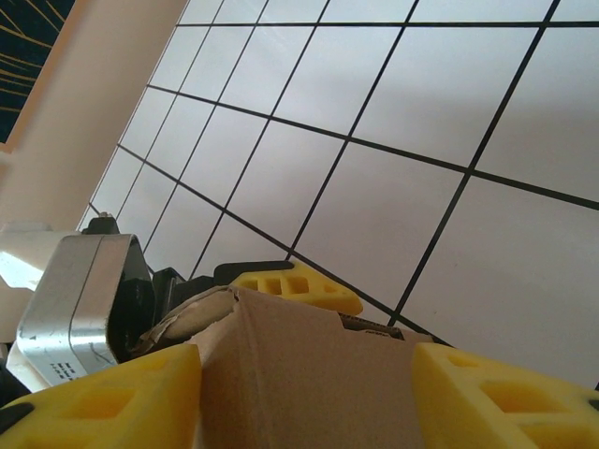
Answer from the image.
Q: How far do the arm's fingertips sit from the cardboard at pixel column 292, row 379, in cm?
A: 0.5
